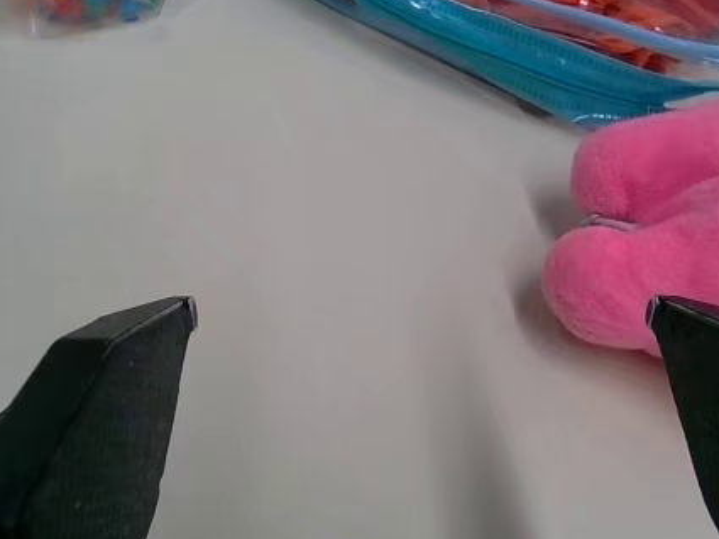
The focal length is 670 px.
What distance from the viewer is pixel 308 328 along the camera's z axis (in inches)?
6.78

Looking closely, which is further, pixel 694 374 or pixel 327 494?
pixel 327 494

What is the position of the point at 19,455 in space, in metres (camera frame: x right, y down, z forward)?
(-0.030, 0.016, 0.059)

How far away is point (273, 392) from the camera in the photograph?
15.7cm

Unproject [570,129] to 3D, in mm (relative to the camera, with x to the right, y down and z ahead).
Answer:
(79, -53, 248)

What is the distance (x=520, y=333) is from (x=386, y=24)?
16.0 cm

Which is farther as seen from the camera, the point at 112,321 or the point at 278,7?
the point at 278,7

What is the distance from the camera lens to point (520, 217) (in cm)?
20.9

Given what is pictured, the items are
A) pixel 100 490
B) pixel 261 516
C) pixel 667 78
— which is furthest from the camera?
pixel 667 78

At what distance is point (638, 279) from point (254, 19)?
0.207 metres

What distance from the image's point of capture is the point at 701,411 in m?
0.088

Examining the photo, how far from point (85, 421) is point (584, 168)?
165 mm

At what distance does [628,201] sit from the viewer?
18.4cm

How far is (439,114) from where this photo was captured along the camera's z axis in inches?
9.86

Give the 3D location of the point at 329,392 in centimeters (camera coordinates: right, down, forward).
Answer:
(-0.7, 2.9, 15.9)

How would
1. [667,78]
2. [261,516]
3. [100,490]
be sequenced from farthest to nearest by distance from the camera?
[667,78], [261,516], [100,490]

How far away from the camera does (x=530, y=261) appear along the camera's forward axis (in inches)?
7.63

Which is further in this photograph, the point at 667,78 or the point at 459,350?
the point at 667,78

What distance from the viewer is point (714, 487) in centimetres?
8.4

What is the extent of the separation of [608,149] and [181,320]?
0.139 meters

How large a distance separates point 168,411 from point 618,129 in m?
0.153

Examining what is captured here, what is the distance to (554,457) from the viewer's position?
150mm

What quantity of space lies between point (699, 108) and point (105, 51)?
213mm
